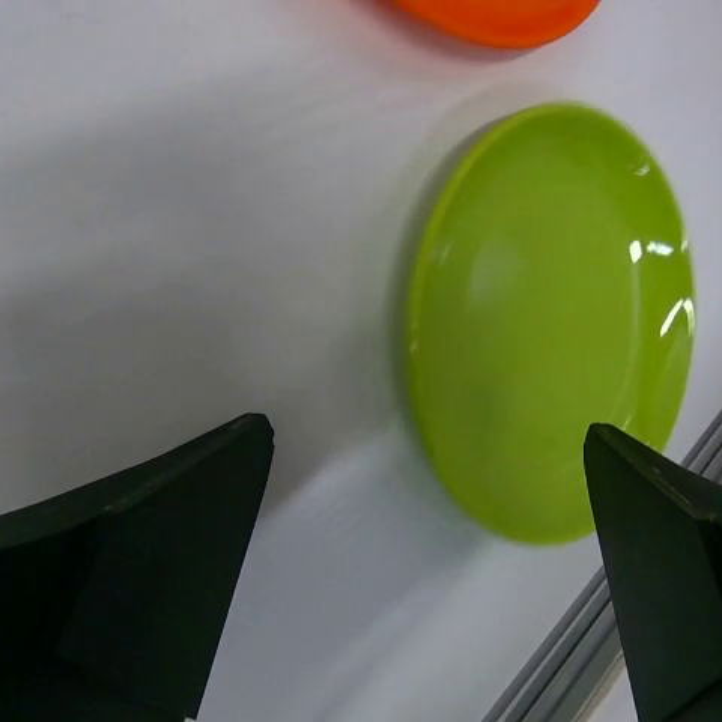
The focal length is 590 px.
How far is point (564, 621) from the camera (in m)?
0.242
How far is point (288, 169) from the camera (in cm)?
15.0
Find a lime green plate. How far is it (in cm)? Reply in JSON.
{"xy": [554, 312], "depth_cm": 21.5}
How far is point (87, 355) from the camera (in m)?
0.125
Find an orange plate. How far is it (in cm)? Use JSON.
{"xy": [497, 23], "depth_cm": 17.5}
